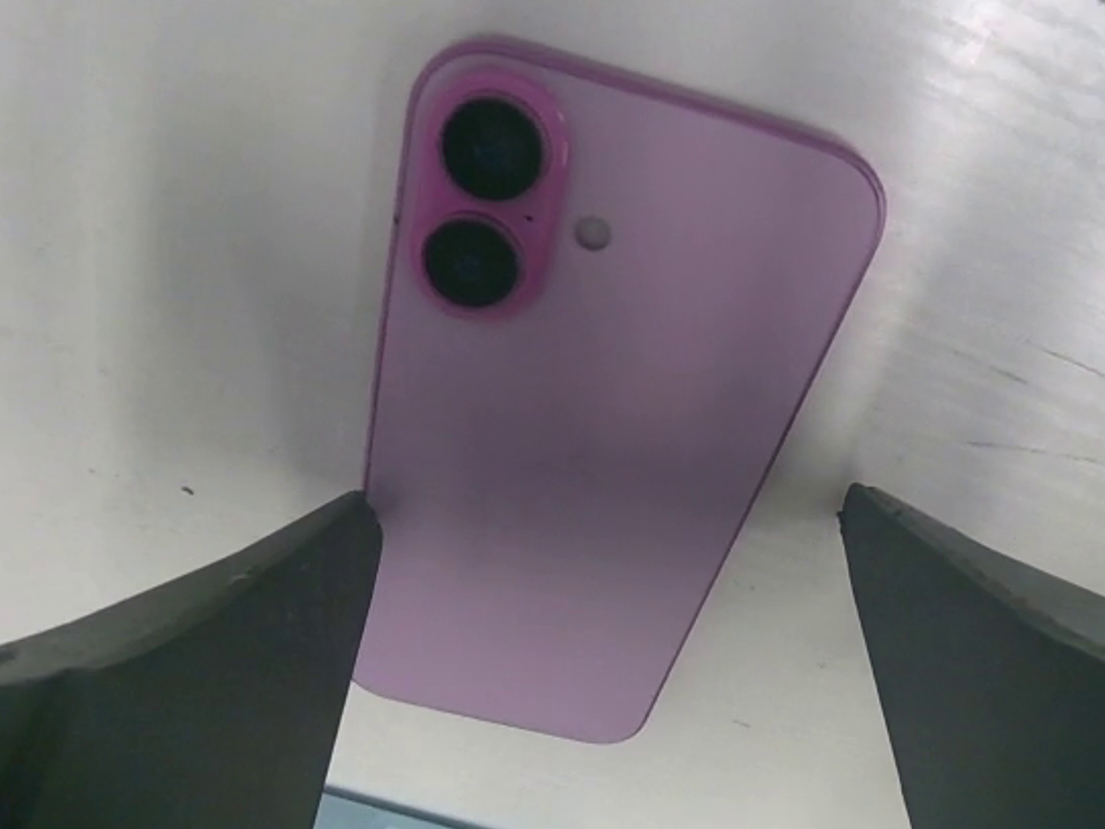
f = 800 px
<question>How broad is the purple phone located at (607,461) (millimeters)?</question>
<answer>71 mm</answer>
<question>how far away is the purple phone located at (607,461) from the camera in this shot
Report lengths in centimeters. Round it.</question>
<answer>14 cm</answer>
